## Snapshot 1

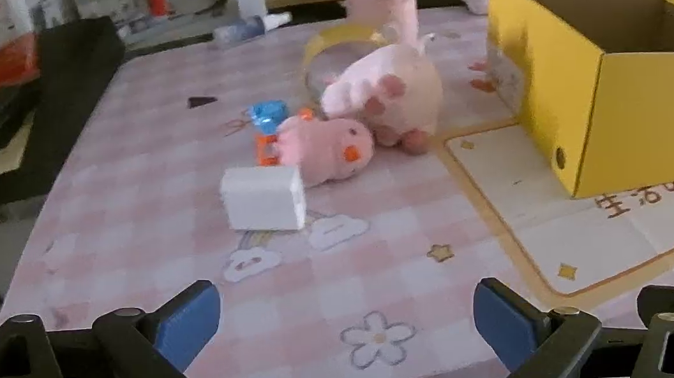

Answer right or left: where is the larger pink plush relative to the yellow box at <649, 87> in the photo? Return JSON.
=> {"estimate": "left"}
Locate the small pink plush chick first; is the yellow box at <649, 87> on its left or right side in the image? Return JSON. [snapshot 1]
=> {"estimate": "right"}
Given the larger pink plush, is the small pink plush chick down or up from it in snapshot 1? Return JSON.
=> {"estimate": "down"}
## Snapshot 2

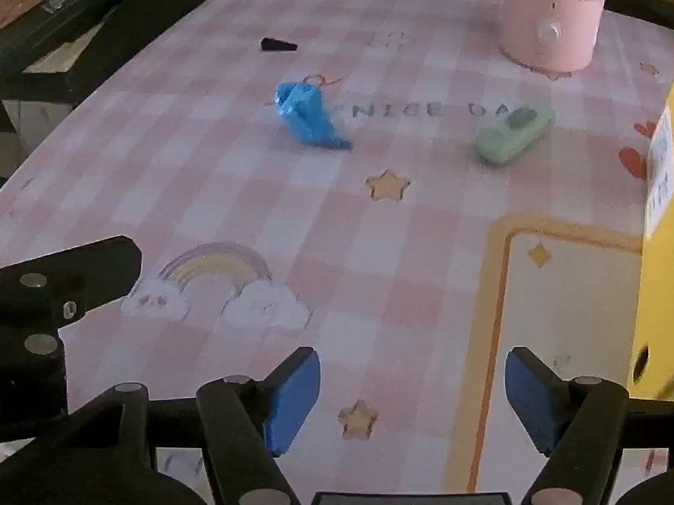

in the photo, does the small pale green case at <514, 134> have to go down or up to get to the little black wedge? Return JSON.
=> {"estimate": "up"}
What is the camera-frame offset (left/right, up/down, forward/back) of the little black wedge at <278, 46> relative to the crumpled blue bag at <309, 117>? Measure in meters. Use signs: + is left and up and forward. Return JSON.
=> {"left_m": 0.053, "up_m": 0.095, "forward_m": 0.106}
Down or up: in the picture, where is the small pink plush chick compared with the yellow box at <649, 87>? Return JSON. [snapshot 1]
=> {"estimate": "down"}
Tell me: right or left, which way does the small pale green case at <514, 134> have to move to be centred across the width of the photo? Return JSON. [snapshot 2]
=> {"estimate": "left"}
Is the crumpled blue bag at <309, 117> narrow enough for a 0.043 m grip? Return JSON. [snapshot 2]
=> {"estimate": true}
